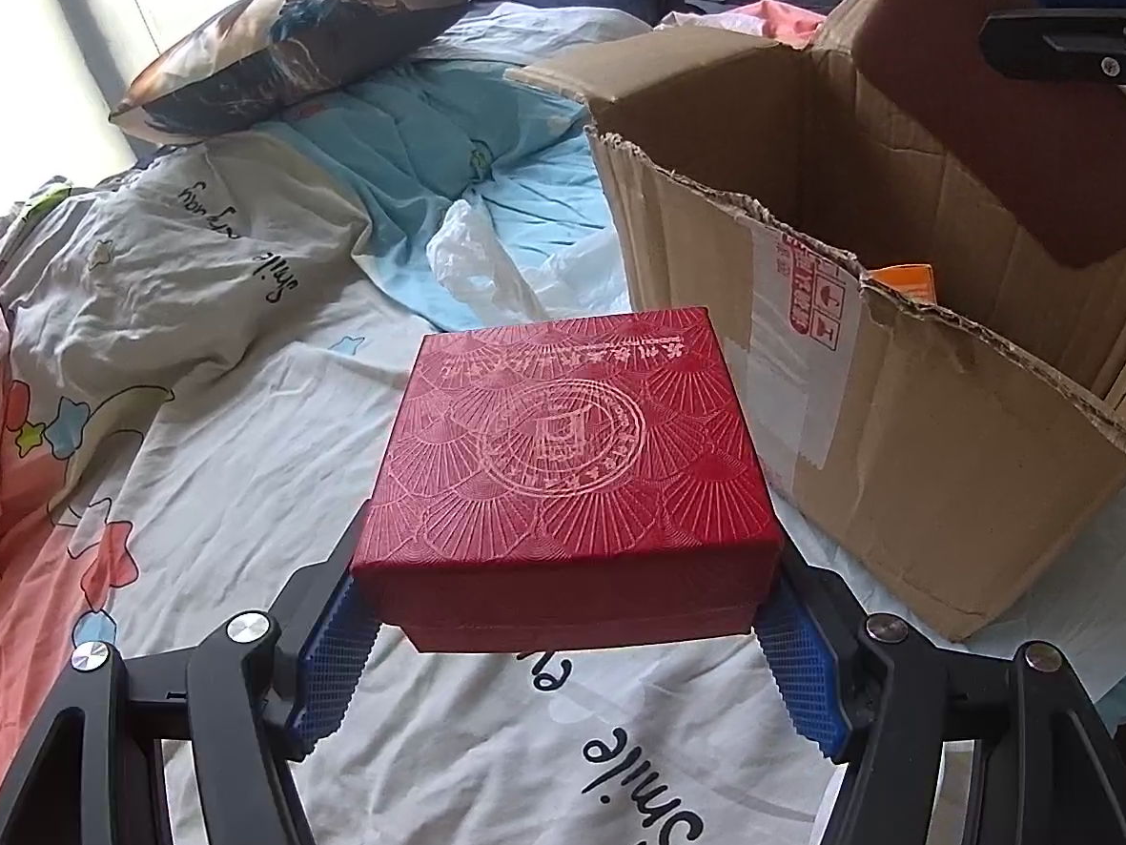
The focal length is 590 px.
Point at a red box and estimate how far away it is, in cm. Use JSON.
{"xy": [569, 484], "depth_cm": 9.4}
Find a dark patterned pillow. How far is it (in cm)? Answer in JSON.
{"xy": [283, 45], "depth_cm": 48.0}
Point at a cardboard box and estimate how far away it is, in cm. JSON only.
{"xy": [956, 437], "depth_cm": 14.2}
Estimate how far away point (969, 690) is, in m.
0.060
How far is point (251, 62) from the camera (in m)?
0.471
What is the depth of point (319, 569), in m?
0.087
